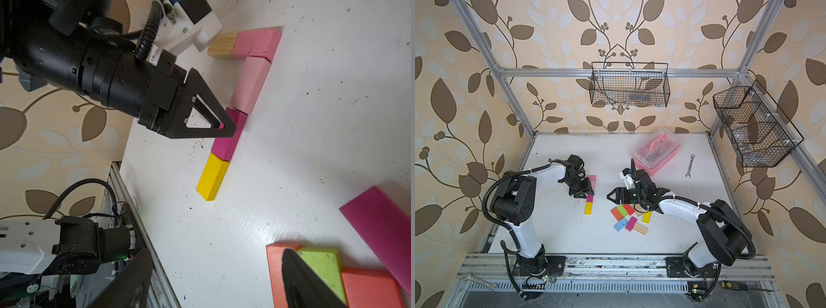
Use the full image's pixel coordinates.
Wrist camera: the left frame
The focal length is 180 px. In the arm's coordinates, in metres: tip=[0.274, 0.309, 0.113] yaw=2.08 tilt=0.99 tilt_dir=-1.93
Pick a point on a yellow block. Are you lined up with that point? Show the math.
Yellow block: pixel (213, 177)
Spot straight below the gripper: (295, 236)
Offset right in the picture ≈ -0.096 m
Offset up in the picture ≈ 0.058 m
Picture right, in the arm's axes = (cos(yaw), sin(yaw)) = (cos(2.08), sin(2.08)) = (-0.487, 0.873)
Picture up, in the arm's axes = (-sin(yaw), cos(yaw)) = (-0.873, -0.487)
Move = offset right × picture right + offset up × picture up = -0.096 × (-0.487, 0.873) + 0.058 × (-0.873, -0.487) = (-0.004, -0.112) m
New position = tip + move = (0.274, 0.309) + (-0.004, -0.112) = (0.270, 0.197) m
Distance to move = √((-0.004)² + (-0.112)²) = 0.112 m
Lined up (within 0.02 m)? 0.112 ≥ 0.02, so no
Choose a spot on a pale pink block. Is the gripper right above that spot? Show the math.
Pale pink block: pixel (251, 83)
Spot straight below the gripper: (295, 236)
Offset right in the picture ≈ -0.031 m
Offset up in the picture ≈ 0.155 m
Picture right, in the arm's axes = (cos(yaw), sin(yaw)) = (cos(2.08), sin(2.08)) = (-0.487, 0.873)
Picture up, in the arm's axes = (-sin(yaw), cos(yaw)) = (-0.873, -0.487)
Move = offset right × picture right + offset up × picture up = -0.031 × (-0.487, 0.873) + 0.155 × (-0.873, -0.487) = (-0.120, -0.103) m
New position = tip + move = (0.274, 0.309) + (-0.120, -0.103) = (0.154, 0.206) m
Distance to move = √((-0.120)² + (-0.103)²) = 0.158 m
Lined up (within 0.02 m)? 0.158 ≥ 0.02, so no
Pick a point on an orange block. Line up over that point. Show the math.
Orange block: pixel (274, 273)
Spot straight below the gripper: (295, 236)
Offset right in the picture ≈ -0.017 m
Offset up in the picture ≈ -0.031 m
Picture right, in the arm's axes = (cos(yaw), sin(yaw)) = (cos(2.08), sin(2.08)) = (-0.487, 0.873)
Picture up, in the arm's axes = (-sin(yaw), cos(yaw)) = (-0.873, -0.487)
Move = offset right × picture right + offset up × picture up = -0.017 × (-0.487, 0.873) + (-0.031) × (-0.873, -0.487) = (0.035, 0.000) m
New position = tip + move = (0.274, 0.309) + (0.035, 0.000) = (0.309, 0.309) m
Distance to move = √(0.035² + 0.000²) = 0.035 m
Lined up before the move (within 0.02 m)? 0.035 ≥ 0.02, so no
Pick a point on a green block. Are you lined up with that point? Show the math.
Green block: pixel (324, 268)
Spot straight below the gripper: (295, 236)
Offset right in the picture ≈ 0.025 m
Offset up in the picture ≈ -0.017 m
Picture right, in the arm's axes = (cos(yaw), sin(yaw)) = (cos(2.08), sin(2.08)) = (-0.487, 0.873)
Picture up, in the arm's axes = (-sin(yaw), cos(yaw)) = (-0.873, -0.487)
Move = offset right × picture right + offset up × picture up = 0.025 × (-0.487, 0.873) + (-0.017) × (-0.873, -0.487) = (0.003, 0.030) m
New position = tip + move = (0.274, 0.309) + (0.003, 0.030) = (0.277, 0.339) m
Distance to move = √(0.003² + 0.030²) = 0.030 m
Lined up (within 0.02 m)? 0.030 ≥ 0.02, so no
